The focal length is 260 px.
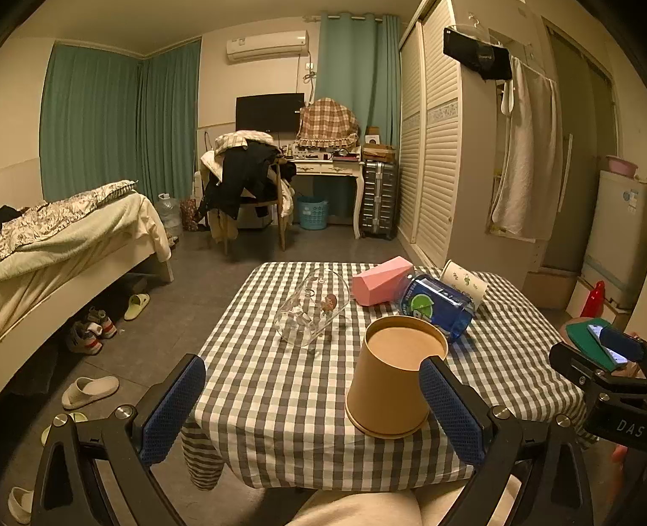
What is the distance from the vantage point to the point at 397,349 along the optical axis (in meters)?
0.197

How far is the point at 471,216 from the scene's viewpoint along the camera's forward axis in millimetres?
1127

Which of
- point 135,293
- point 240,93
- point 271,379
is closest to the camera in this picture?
point 271,379

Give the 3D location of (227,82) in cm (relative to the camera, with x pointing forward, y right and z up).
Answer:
(224.3, -102.4, 201.9)

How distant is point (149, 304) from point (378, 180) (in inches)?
77.28

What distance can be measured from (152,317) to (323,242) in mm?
1499

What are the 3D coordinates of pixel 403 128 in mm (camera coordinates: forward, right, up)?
(2185, 772, 1291)

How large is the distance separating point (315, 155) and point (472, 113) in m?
1.453

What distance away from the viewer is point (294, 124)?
2351 mm

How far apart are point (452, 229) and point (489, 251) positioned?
0.261 metres

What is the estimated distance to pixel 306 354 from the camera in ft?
0.976

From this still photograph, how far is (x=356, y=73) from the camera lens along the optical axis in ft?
6.974

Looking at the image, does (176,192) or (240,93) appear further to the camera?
(176,192)

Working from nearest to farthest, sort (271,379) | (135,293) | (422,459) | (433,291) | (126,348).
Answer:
(422,459), (271,379), (433,291), (126,348), (135,293)

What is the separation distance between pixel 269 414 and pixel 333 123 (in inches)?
99.73

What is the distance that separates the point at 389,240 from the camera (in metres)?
2.352

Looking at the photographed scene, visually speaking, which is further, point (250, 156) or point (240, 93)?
point (240, 93)

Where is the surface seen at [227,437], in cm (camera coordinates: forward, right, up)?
(19.5, -9.0, -16.4)

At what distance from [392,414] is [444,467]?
9.9 cm

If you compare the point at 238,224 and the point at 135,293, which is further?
the point at 238,224

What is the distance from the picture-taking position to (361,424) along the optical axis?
0.199 meters

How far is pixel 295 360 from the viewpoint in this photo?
287mm

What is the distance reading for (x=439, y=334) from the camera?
20.4 centimetres
